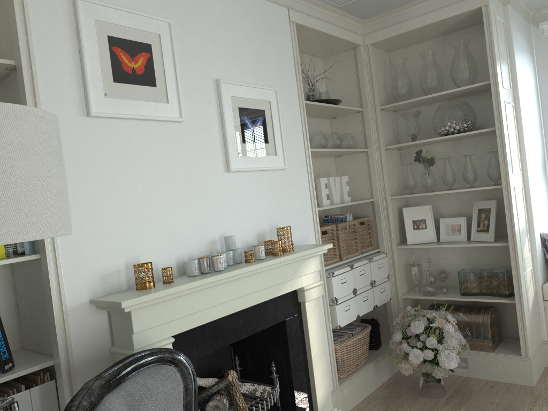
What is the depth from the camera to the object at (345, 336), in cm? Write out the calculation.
Edges: (333, 346), (365, 326)
Physical size across the line of sight: about 27.9 cm
Size in pixels = sqrt((365 - 333)^2 + (346 - 326)^2) = 38 px
Focal length: about 470 px
Distance from the camera = focal length * physical size / size in pixels = 470 * 27.9 / 38 = 345.1 cm
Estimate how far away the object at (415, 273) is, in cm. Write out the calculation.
Edges: (412, 254), (419, 292)
Physical size across the line of sight: about 32.2 cm
Size in pixels = sqrt((419 - 412)^2 + (292 - 254)^2) = 39 px
Distance from the camera = focal length * physical size / size in pixels = 470 * 32.2 / 39 = 388.1 cm
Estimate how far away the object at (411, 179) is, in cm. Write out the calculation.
Edges: (408, 163), (411, 193)
Physical size across the line of sight: about 24.5 cm
Size in pixels = sqrt((411 - 408)^2 + (193 - 163)^2) = 30 px
Distance from the camera = focal length * physical size / size in pixels = 470 * 24.5 / 30 = 383.8 cm
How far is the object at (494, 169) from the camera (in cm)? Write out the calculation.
Edges: (491, 151), (495, 185)
Physical size across the line of sight: about 25.0 cm
Size in pixels = sqrt((495 - 491)^2 + (185 - 151)^2) = 34 px
Distance from the camera = focal length * physical size / size in pixels = 470 * 25.0 / 34 = 345.6 cm
